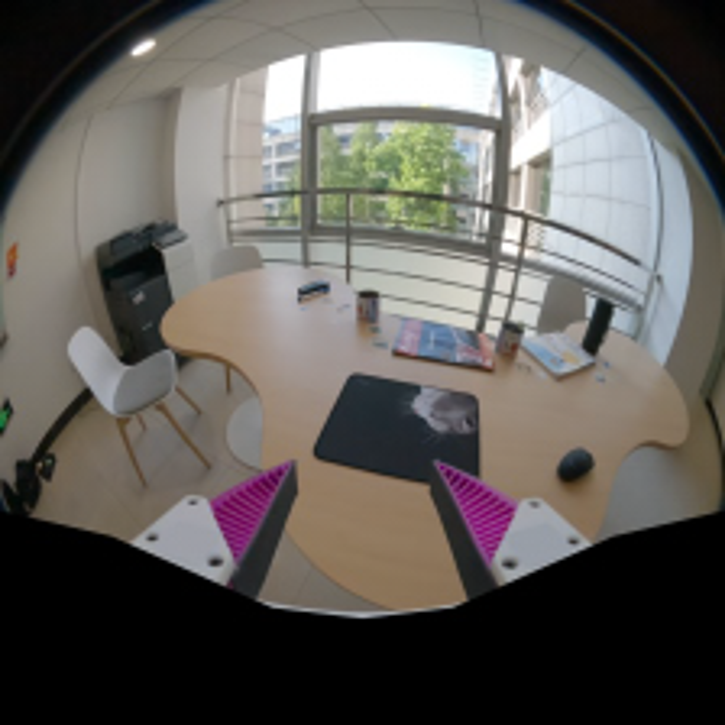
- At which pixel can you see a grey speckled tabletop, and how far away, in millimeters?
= Grey speckled tabletop not visible
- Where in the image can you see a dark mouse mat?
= (x=399, y=419)
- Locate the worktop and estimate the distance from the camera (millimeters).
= (x=309, y=341), 782 mm
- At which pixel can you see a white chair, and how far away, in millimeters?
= (x=131, y=383), 999 mm
